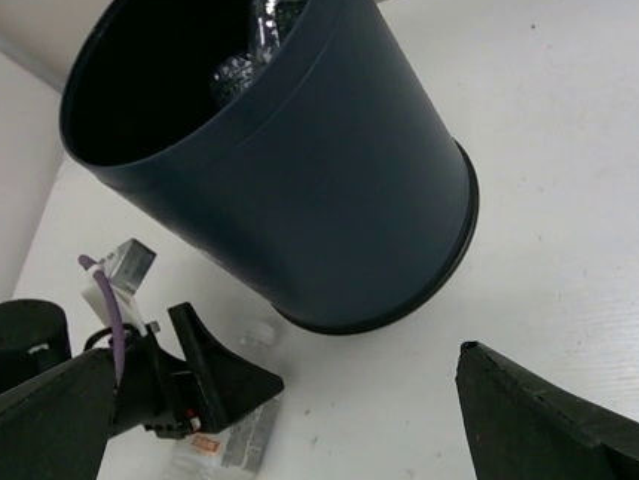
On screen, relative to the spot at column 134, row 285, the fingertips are lower.
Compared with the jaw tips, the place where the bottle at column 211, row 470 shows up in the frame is lower.
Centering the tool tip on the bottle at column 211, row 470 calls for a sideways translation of 3.1 inches to the left.
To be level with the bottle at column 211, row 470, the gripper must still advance 5.0 inches.
